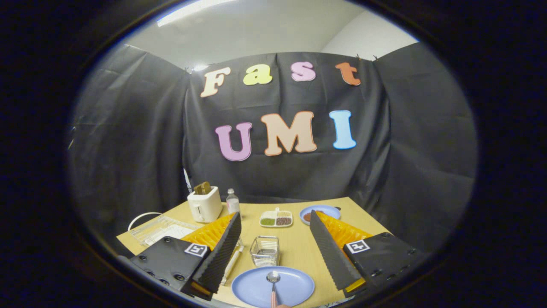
Along the camera's viewing axis, the point at [300, 141] is 88.2 cm out.
The distance between the lens and the point at [200, 69] is 97.0 cm.
Between the point at [295, 253] and the point at [389, 183], the one lying at greater depth is the point at [389, 183].
Of the point at [267, 244] and the point at [372, 163], nearest the camera position is the point at [267, 244].
